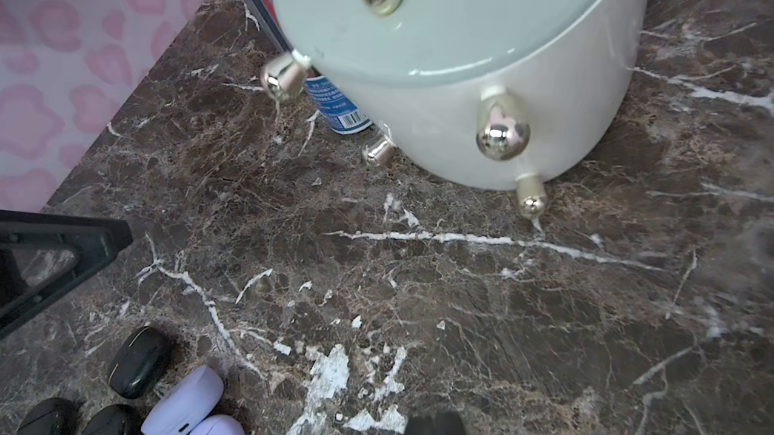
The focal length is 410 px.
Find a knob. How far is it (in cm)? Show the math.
Position in the image: (502, 123)
Endpoints: (503, 92), (503, 160)
Size in pixels = 160 - 92 = 68 px
Real size ≈ 3.1 cm
Depth = focal length · real size / size in pixels = 410 · 3.1 / 68 = 18.7 cm
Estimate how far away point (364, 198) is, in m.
0.39
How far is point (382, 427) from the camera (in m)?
0.29
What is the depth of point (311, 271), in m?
0.37
